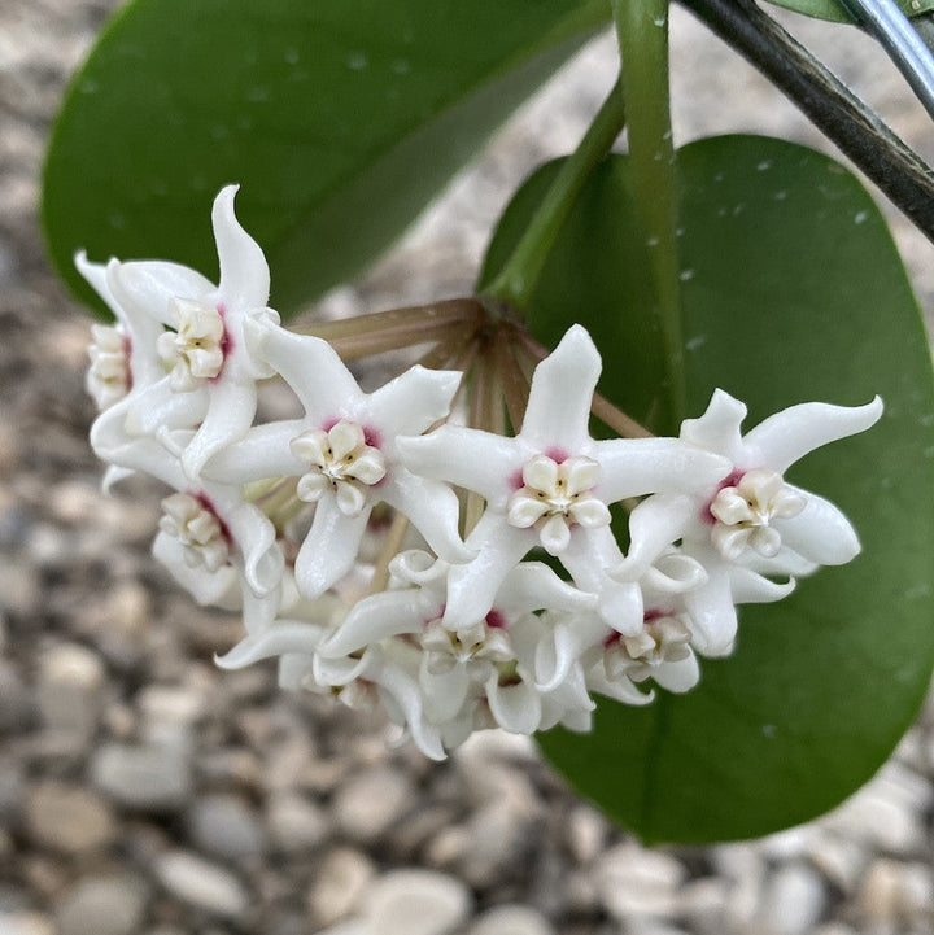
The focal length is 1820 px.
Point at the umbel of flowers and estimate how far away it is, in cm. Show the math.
Pixel: (446, 498)
Edge pixels: (90, 388), (784, 595)
Apparent size = sqrt((784 - 90)^2 + (595 - 388)^2) = 724 px
Actual size ≈ 5.6 cm
Depth = focal length * actual size / apparent size = 1820 * 5.6 / 724 = 14.1 cm
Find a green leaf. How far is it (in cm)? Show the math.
Pixel: (603, 289)
Edge pixels: (544, 167), (660, 429)
Apparent size = sqrt((660 - 544)^2 + (429 - 167)^2) = 287 px
Actual size ≈ 2.6 cm
Depth = focal length * actual size / apparent size = 1820 * 2.6 / 287 = 16.5 cm
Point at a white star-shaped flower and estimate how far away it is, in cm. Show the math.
Pixel: (553, 486)
Edge pixels: (449, 575), (677, 440)
Apparent size = sqrt((677 - 449)^2 + (575 - 440)^2) = 265 px
Actual size ≈ 2.0 cm
Depth = focal length * actual size / apparent size = 1820 * 2.0 / 265 = 13.7 cm
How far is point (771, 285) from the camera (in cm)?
16.0
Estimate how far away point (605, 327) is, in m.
0.162
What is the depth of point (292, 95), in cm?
17.6
